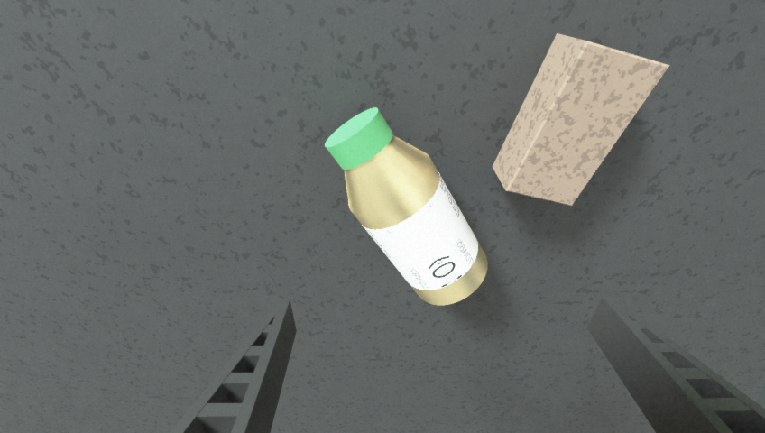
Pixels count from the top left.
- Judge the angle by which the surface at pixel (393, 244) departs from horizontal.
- approx. 24 degrees
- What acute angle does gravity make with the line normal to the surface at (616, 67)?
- approx. 0 degrees
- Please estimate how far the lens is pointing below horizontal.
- approx. 55 degrees
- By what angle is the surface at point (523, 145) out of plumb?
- approx. 0 degrees
